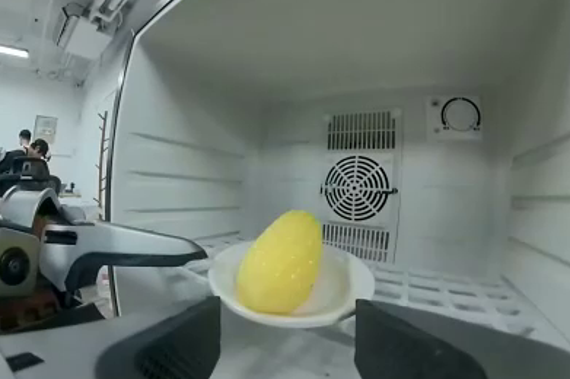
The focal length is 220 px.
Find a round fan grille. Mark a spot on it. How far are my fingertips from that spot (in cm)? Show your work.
Where the fingertips would meet: at (270, 293), depth ≈ 10.7 cm
Round fan grille: at (357, 184), depth ≈ 26.2 cm
Ahead = object depth - fingertip depth = 26.2 - 10.7 = 15.5 cm
Right of the fingertips ≈ 9.8 cm
Down from the fingertips ≈ -6.0 cm
Straight-line distance = √(ahead² + right² + down²) = √(15.5² + 9.8² + (-6.0)²) = 19.3 cm
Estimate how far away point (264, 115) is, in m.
0.349
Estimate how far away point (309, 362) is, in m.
0.266
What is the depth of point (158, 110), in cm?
21.9
